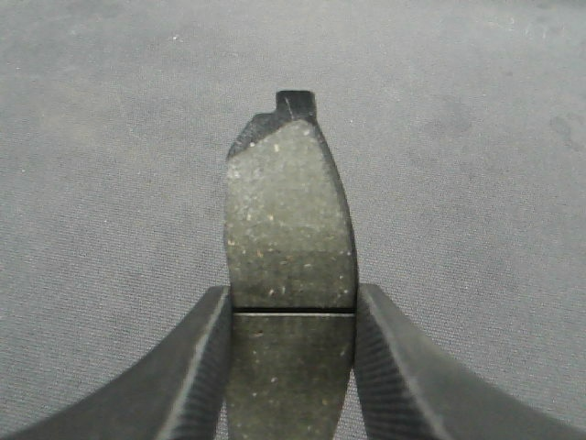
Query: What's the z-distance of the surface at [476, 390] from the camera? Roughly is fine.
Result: 0.07 m.
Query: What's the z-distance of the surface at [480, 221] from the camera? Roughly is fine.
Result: 0.40 m.
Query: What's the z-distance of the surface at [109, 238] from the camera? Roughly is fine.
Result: 0.38 m.
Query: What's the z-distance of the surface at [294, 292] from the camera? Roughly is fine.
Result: 0.12 m.
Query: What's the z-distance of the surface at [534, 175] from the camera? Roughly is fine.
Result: 0.44 m.
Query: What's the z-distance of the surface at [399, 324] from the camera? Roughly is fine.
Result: 0.10 m.
